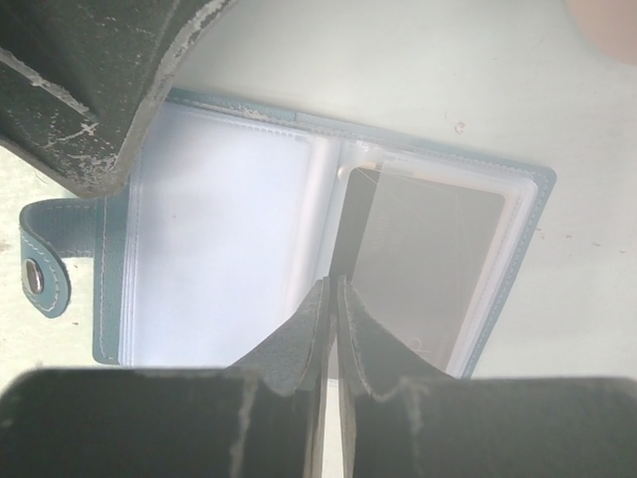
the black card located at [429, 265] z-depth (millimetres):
165
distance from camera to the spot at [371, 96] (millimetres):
141
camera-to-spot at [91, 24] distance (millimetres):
75
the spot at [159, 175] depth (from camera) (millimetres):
141
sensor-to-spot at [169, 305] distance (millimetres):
159
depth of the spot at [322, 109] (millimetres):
141
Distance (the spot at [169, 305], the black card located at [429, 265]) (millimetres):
99
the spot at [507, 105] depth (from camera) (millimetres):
148
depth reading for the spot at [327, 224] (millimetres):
154
